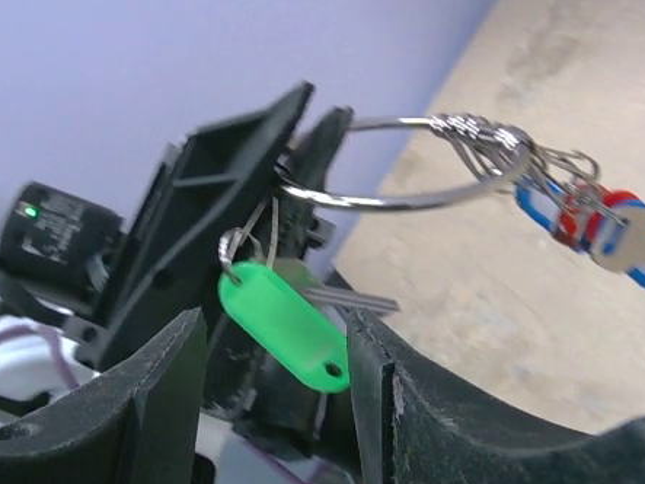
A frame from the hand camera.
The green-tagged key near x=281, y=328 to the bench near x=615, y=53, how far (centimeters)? 45.3 centimeters
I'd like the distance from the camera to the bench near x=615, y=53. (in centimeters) 49.3 centimeters
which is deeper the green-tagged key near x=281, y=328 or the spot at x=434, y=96 the spot at x=434, y=96
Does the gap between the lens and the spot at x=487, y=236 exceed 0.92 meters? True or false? false
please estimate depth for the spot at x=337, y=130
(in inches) 6.4 inches
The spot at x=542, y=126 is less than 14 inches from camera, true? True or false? false
